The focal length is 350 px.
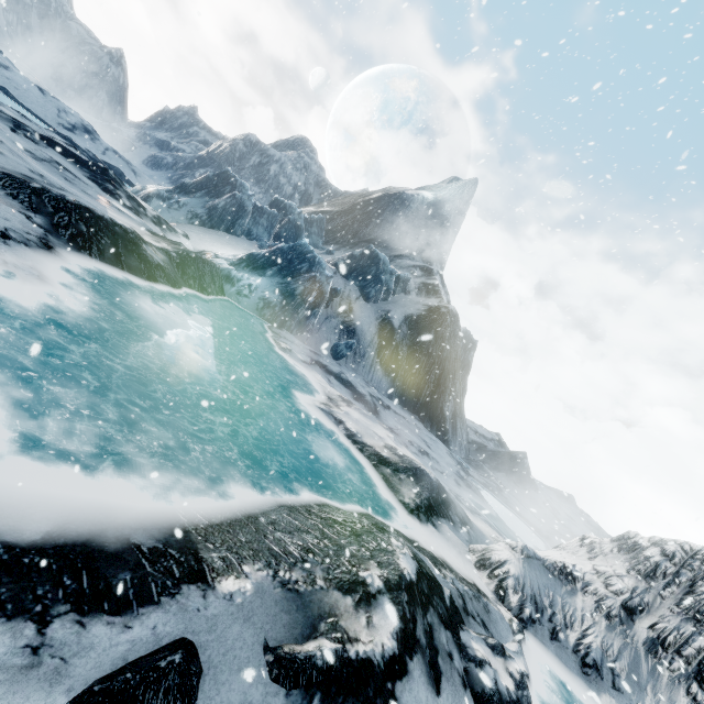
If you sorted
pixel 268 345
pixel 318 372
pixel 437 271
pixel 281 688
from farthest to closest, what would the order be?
pixel 437 271, pixel 318 372, pixel 268 345, pixel 281 688

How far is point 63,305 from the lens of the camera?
22.4 feet

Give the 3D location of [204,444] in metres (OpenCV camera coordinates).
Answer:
(-2.64, 1.66, 6.29)

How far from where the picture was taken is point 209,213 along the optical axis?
31.3 metres

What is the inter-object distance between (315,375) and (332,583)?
13.3 metres

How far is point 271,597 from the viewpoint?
364 cm

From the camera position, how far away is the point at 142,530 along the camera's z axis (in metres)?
3.65

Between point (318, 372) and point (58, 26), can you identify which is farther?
point (58, 26)

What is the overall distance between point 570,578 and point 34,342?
13638 millimetres

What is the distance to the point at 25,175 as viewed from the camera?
34.9ft

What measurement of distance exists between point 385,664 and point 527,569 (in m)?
7.79

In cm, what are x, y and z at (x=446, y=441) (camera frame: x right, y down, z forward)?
(787, 750, 2945)

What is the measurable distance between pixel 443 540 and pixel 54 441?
9.04 metres

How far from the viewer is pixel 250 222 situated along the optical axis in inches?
1389

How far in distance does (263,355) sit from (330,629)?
12209mm

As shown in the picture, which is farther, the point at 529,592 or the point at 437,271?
the point at 437,271

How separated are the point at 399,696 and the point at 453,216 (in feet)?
192

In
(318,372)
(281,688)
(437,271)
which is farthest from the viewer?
(437,271)

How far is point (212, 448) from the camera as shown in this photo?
6383 mm

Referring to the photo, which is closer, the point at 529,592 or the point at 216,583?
the point at 216,583

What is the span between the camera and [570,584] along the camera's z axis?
984 centimetres

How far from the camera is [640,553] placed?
10.7 metres

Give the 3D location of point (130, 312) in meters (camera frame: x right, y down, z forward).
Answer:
(-5.72, -1.01, 9.08)
